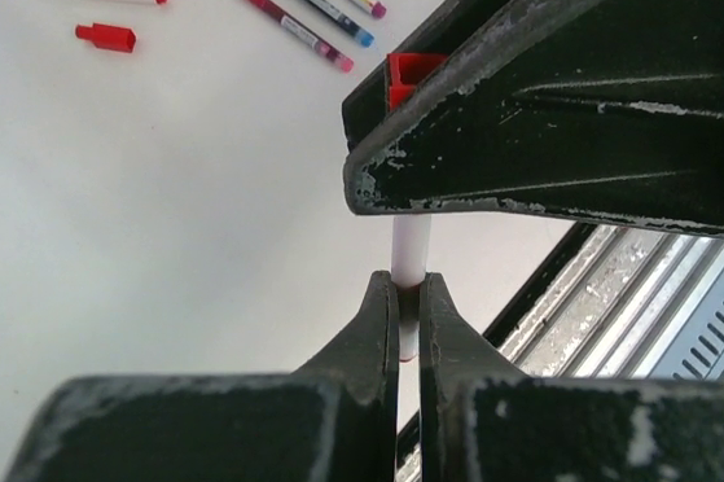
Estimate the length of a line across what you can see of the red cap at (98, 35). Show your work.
True size ≈ 3.7 cm
Opposite edges: (75, 32), (135, 41)
Size in the image = √((135 − 75)² + (41 − 32)²) = 61 px
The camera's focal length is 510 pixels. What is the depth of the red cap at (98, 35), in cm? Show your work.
Distance = focal length × true size / size in the image = 510 × 3.7 / 61 = 30.9 cm
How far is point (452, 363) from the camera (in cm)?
8.1
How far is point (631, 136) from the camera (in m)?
0.095
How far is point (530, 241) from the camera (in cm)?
35.0
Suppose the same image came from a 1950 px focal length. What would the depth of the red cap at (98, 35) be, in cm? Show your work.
Distance = focal length × true size / size in the image = 1950 × 3.7 / 61 = 118.3 cm
